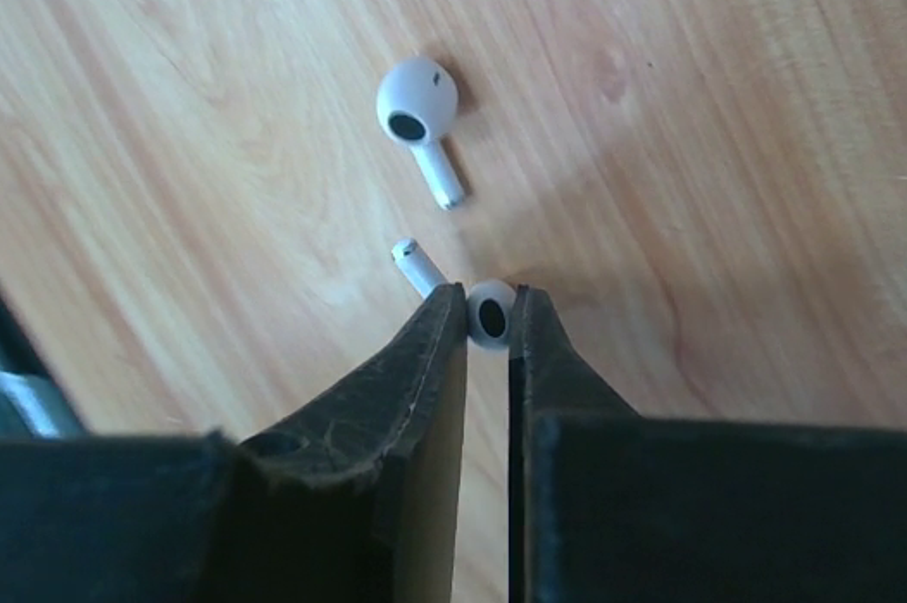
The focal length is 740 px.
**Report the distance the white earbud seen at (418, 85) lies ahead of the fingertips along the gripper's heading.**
Approx. 26 mm.

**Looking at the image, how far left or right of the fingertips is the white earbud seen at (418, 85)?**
11 mm left to line up with the white earbud seen at (418, 85).

